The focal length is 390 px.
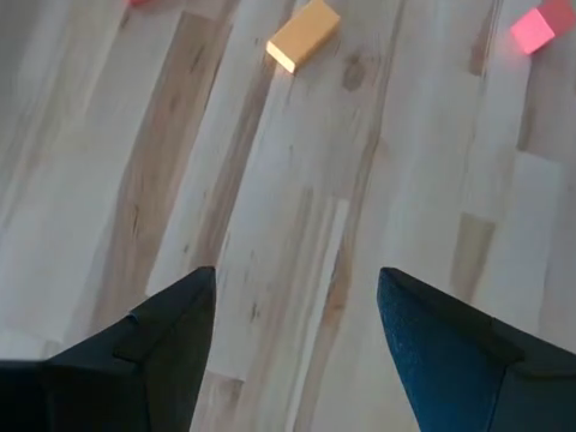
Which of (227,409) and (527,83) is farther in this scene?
(527,83)

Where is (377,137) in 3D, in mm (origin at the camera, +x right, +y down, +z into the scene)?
(73, -65, 324)

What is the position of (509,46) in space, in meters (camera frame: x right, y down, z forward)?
(0.198, -0.152, 0.358)

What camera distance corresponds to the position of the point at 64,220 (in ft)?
0.900

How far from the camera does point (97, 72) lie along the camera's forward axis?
0.295 m

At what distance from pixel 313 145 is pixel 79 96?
0.185m

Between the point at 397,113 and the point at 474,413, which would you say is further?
the point at 397,113

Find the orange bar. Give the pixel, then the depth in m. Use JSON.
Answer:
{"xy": [304, 35], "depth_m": 0.314}

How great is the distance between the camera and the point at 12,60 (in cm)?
28.6

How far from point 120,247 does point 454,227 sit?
262 mm

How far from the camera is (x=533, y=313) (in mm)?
322

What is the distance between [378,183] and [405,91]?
0.277 ft

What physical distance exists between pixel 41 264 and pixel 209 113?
0.167 metres

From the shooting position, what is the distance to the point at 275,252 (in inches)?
11.66

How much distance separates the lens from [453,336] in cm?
7.3

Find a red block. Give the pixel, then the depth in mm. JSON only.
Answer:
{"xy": [541, 25], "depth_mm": 337}

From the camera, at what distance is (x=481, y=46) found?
0.354m

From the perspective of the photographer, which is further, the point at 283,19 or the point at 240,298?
the point at 283,19

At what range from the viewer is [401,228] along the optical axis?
315 millimetres
